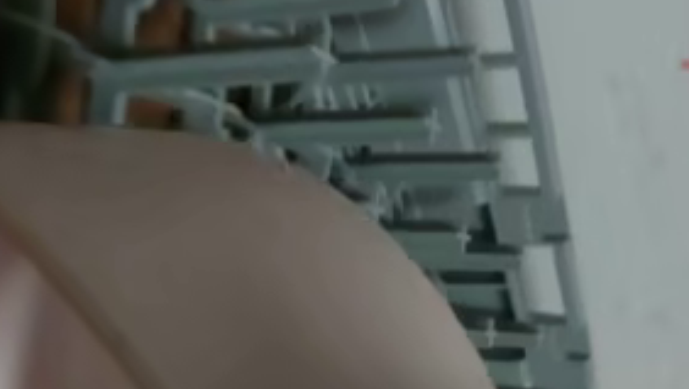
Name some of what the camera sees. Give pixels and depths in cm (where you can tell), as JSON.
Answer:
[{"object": "bowl", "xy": [106, 377]}, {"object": "rack", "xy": [326, 11], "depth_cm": 28.9}]

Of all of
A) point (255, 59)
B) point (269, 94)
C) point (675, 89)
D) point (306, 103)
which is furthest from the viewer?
point (675, 89)

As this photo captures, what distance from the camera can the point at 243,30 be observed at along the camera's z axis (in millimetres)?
321

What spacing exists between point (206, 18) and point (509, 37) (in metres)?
0.154

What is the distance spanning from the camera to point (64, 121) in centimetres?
26.9

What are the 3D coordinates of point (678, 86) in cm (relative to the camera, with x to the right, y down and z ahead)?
(17.8, -5.8, 40.8)

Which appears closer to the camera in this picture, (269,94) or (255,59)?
(255,59)

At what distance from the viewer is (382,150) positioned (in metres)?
0.425

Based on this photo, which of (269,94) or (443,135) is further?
(443,135)

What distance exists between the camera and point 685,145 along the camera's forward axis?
1.390 ft

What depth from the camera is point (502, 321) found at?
0.488 meters

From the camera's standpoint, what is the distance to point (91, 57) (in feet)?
0.872

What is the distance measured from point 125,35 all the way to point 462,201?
22.0 centimetres

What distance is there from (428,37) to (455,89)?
0.029m

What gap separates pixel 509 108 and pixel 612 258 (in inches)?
5.73

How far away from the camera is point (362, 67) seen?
367 millimetres

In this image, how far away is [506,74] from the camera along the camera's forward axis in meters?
0.399

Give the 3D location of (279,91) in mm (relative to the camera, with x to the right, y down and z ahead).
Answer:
(-26, -44, 351)
